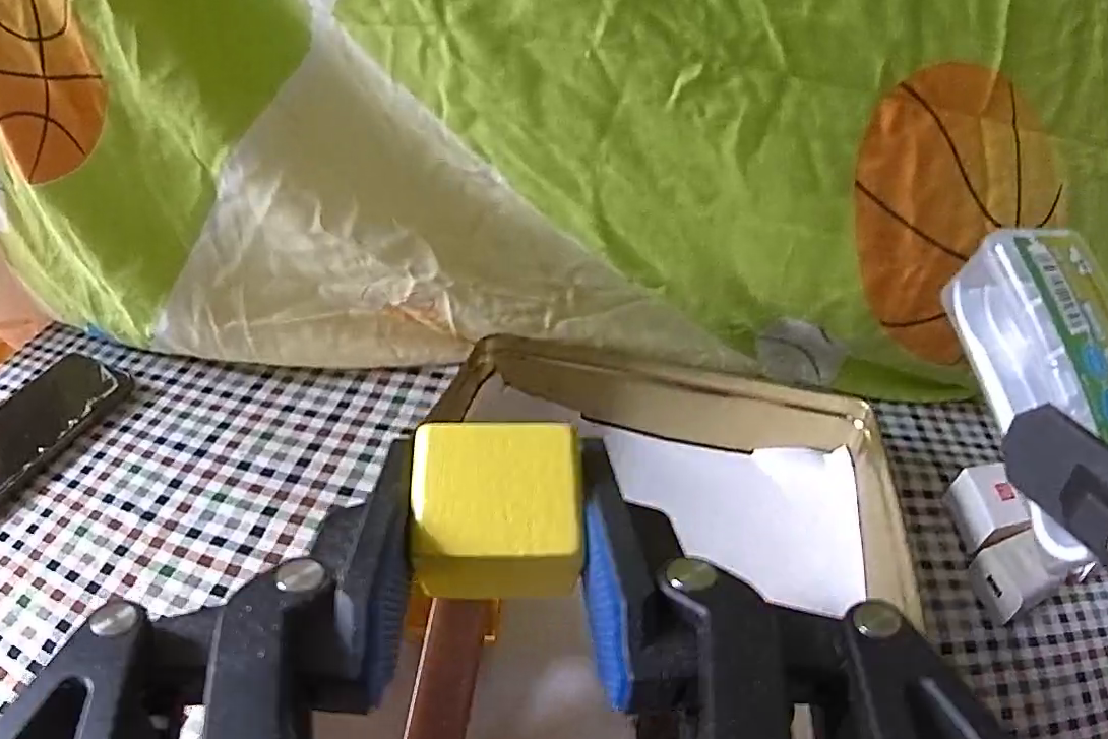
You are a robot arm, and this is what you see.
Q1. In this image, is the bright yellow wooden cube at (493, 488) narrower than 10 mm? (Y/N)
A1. N.

